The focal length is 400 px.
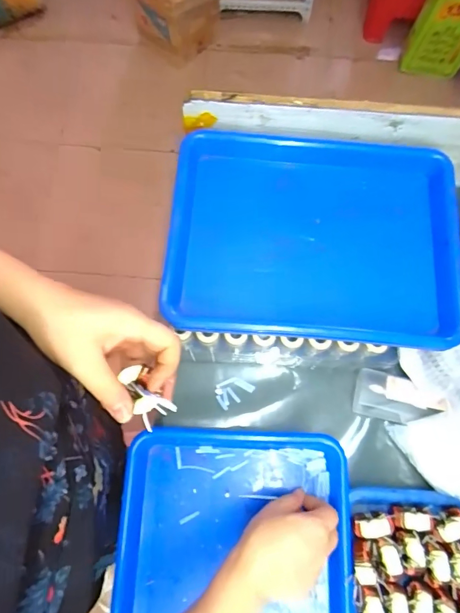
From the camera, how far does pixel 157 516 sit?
457 millimetres

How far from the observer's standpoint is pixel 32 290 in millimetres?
302

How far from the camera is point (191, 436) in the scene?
0.467m

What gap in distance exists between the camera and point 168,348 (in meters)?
0.322

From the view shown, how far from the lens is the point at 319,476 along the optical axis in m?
0.465

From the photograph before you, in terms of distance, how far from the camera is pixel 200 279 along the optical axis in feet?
1.524

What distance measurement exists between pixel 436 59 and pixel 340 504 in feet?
4.879

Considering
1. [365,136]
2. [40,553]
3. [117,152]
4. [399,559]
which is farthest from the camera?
[117,152]

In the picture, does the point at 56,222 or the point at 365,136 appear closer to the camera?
the point at 365,136

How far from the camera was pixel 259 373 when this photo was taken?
0.506 m

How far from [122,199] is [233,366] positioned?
1.160 m

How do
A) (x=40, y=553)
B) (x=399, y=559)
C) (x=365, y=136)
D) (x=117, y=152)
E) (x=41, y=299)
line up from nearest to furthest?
(x=40, y=553) < (x=41, y=299) < (x=399, y=559) < (x=365, y=136) < (x=117, y=152)

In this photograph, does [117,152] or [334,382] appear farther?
[117,152]

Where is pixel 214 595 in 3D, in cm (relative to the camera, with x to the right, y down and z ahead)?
(-1.3, 23.9, 33.2)

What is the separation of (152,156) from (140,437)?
1.184 m

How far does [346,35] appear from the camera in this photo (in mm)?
1463

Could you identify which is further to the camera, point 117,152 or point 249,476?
point 117,152

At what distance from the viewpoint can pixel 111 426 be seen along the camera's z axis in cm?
55.1

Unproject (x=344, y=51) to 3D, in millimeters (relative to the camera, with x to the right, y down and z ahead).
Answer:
(428, -958, 1479)

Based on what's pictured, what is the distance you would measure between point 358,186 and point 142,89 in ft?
4.167

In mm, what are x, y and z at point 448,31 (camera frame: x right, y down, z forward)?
(687, -865, 1231)

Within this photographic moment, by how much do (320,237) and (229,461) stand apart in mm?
289

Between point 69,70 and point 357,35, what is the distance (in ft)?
3.558
